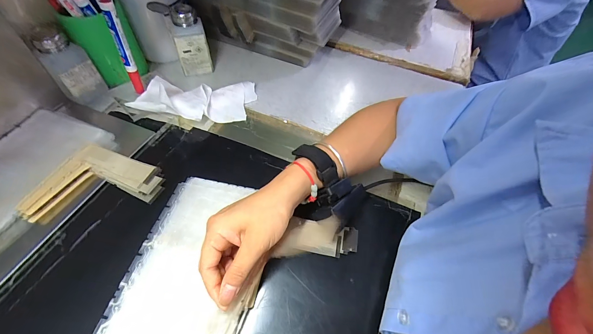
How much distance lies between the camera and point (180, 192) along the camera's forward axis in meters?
0.34

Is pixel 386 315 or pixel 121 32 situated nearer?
pixel 386 315

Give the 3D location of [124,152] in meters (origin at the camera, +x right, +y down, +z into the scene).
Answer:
(-0.251, -0.021, 0.388)

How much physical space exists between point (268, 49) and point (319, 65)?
0.11 m

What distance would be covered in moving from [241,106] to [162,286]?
0.29 metres

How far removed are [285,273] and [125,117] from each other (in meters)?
0.35

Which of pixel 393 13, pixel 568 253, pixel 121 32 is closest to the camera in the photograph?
pixel 568 253

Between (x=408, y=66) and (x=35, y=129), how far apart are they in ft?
2.12

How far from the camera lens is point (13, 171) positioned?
1.118 feet

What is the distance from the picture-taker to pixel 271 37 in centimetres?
49.1

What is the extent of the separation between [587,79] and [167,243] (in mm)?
379

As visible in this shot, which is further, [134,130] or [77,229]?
[134,130]

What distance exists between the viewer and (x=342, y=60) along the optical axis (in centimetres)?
55.4

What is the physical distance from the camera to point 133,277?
279 millimetres

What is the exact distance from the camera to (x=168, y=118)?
42.9cm

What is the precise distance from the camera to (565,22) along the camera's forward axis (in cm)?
73.8

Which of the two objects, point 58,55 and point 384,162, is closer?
point 384,162

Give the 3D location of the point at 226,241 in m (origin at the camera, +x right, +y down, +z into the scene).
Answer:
(-0.066, 0.070, 0.250)

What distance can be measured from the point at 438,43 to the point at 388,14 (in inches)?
5.24

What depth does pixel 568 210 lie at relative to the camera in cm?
14.4

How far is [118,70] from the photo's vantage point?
439mm

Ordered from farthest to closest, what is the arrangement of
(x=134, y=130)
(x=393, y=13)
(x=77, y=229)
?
(x=393, y=13)
(x=134, y=130)
(x=77, y=229)

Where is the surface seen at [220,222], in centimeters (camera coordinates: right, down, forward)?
(-7.1, 5.1, 24.8)
